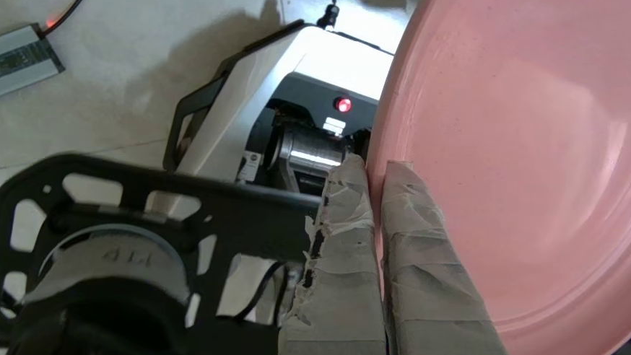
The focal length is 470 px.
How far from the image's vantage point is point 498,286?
0.19 metres

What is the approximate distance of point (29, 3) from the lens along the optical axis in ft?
3.13

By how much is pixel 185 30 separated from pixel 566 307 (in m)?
0.99

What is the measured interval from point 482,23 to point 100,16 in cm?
100.8

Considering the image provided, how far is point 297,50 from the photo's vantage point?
86.4cm

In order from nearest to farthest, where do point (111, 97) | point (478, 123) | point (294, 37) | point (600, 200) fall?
point (478, 123) < point (600, 200) < point (294, 37) < point (111, 97)

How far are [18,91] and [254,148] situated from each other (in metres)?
0.51

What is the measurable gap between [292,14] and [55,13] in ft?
1.57

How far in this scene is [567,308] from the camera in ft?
0.65

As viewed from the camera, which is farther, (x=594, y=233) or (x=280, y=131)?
(x=280, y=131)

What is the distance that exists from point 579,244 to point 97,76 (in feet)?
3.40

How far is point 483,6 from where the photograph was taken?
149mm

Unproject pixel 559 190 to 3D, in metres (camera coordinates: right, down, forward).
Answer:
(0.102, 0.005, 0.191)

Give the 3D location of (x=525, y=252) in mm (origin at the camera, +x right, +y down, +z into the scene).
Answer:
(89, 32, 193)

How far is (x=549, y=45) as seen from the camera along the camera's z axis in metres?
0.17

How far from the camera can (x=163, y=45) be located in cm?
103.5

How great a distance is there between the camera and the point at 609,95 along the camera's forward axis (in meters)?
0.18

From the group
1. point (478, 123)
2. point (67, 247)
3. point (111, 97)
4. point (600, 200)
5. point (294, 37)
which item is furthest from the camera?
point (111, 97)

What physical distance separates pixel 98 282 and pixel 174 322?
0.143 ft

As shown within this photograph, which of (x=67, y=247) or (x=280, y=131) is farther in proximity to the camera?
(x=280, y=131)

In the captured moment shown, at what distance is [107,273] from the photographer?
0.803 ft

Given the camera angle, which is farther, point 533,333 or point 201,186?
point 201,186

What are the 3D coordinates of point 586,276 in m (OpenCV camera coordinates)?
(0.121, 0.044, 0.202)
